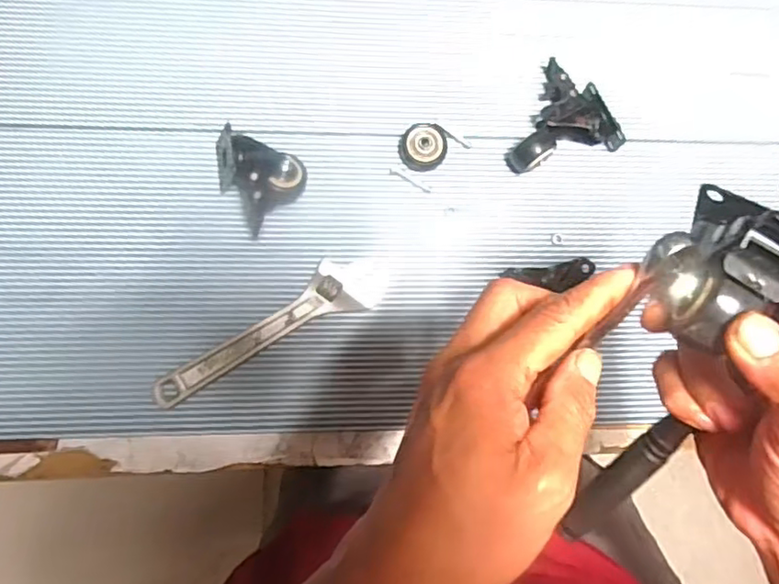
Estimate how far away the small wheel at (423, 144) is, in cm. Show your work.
Edges: (397, 147), (448, 147)
Physical size parallel to the image plane ≈ 4.2 cm
Apparent size = 448 − 397 = 51 px
Focal length ≈ 620 px
Depth = focal length × physical size ÷ apparent size = 620 × 4.2 ÷ 51 = 51.1 cm
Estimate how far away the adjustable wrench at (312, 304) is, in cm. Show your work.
Edges: (152, 387), (387, 271)
Physical size parallel to the image plane ≈ 20.9 cm
Apparent size = √((387 − 152)² + (387 − 271)²) = 262 px
Depth = focal length × physical size ÷ apparent size = 620 × 20.9 ÷ 262 = 49.5 cm
